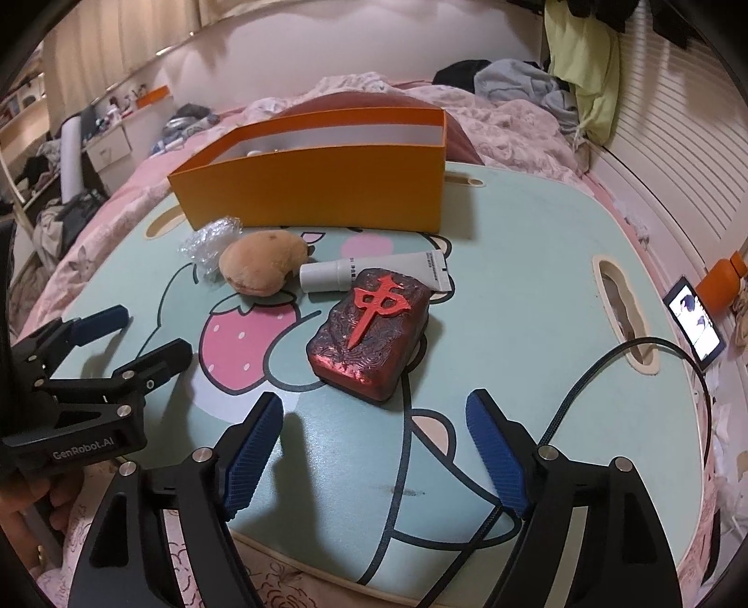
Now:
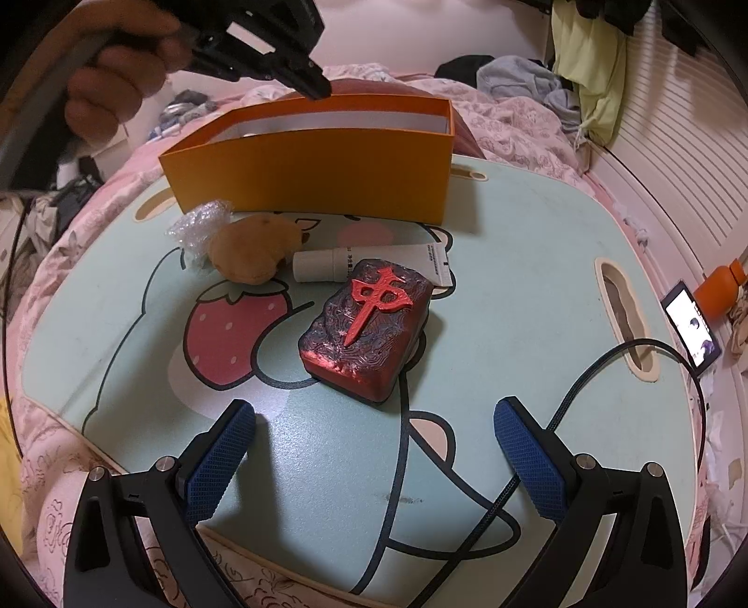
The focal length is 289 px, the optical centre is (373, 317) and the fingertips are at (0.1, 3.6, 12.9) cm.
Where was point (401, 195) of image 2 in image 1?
[400, 206]
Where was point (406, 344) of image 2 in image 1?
[404, 346]
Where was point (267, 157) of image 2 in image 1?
[271, 175]
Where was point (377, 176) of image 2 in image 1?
[376, 189]
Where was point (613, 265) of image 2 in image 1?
[611, 262]
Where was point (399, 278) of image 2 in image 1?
[398, 285]
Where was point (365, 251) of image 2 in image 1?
[367, 261]
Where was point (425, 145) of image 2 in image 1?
[419, 158]
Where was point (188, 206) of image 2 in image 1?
[198, 224]
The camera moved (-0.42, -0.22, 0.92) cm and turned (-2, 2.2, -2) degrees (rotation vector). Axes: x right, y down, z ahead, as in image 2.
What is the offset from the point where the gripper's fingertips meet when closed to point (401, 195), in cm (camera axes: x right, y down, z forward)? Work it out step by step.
Same point in image 1: (400, 206)
Lens distortion: small
Corrected for the turn = (400, 206) rotated by (2, -2.2, 2) degrees = (393, 195)
Shift in x = 393 - 401 = -8 px, too small to triangulate
Depth ≈ 17.4 cm
Right of the camera ≈ 1.8 cm
Down from the camera ≈ -7.9 cm
From the fingertips = (right, down, depth) - fingertips = (1.8, -7.9, 17.4) - (0.1, 3.6, 12.9) = (1.7, -11.5, 4.5) cm
Between the fingers? no
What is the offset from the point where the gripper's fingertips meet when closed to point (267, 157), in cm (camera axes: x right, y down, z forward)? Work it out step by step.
Same point in image 1: (271, 175)
Lens distortion: too large to triangulate
Depth ≈ 16.4 cm
Right of the camera ≈ -7.2 cm
Down from the camera ≈ -10.8 cm
From the fingertips = (right, down, depth) - fingertips = (-7.2, -10.8, 16.4) - (0.1, 3.6, 12.9) = (-7.3, -14.4, 3.5) cm
Between the fingers? no
